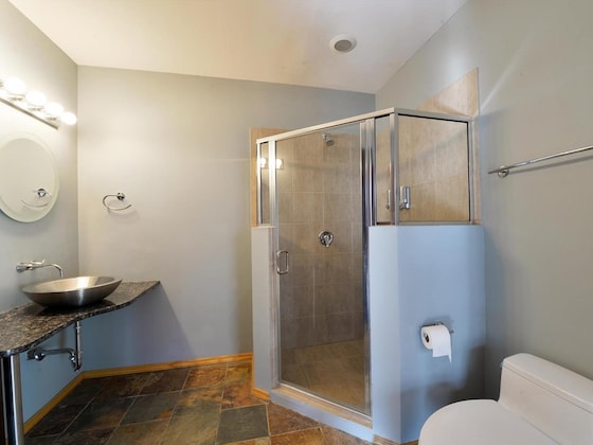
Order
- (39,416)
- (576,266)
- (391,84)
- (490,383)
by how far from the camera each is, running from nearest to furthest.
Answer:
(576,266), (490,383), (39,416), (391,84)

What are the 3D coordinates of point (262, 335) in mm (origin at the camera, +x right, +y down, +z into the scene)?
(-236, 818, 1848)

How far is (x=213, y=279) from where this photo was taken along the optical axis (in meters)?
2.33

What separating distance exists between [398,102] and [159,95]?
6.82ft

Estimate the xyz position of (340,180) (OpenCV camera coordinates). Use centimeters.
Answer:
(37, -34, 202)

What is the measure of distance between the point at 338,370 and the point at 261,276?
39.5 inches

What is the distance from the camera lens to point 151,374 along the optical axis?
222cm

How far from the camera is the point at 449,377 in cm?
135

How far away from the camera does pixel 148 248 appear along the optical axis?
2264mm

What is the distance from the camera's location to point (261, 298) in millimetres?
1849

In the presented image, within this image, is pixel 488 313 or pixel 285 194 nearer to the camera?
pixel 488 313

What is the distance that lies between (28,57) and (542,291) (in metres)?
3.21

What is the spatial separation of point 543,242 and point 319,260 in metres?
1.54

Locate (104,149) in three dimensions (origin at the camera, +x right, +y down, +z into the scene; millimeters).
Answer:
(-1569, -599, 2209)

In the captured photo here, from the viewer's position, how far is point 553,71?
3.40ft

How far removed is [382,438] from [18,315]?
6.89ft

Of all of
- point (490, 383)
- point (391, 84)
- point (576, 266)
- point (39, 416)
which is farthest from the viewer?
point (391, 84)

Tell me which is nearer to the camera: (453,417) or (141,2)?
(453,417)

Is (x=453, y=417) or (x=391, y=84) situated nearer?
(x=453, y=417)

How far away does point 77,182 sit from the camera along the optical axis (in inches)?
85.7

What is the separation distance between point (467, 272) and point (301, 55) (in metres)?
1.96

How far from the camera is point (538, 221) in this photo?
111 cm

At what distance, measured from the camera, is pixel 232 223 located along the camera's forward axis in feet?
7.71
